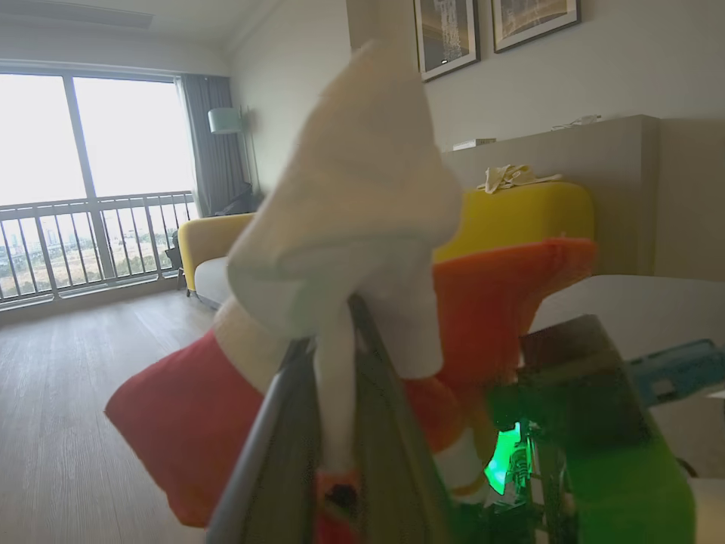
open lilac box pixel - not in frame
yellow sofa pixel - x=515, y=211
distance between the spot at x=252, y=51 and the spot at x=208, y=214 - 1.50 m
